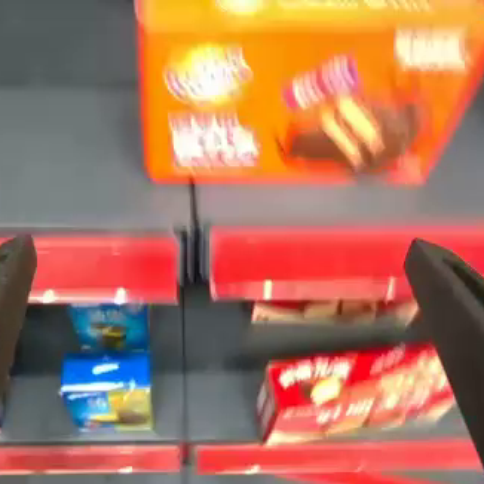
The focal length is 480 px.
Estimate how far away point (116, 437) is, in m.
0.61
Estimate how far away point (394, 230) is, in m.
0.30
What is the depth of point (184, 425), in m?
0.63
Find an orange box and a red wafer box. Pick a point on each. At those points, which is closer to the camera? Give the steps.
Orange box: pixel (305, 89), depth: about 27.9 cm
Red wafer box: pixel (334, 394), depth: about 54.8 cm
Compare the depths: 27.9 < 54.8
Answer: orange box
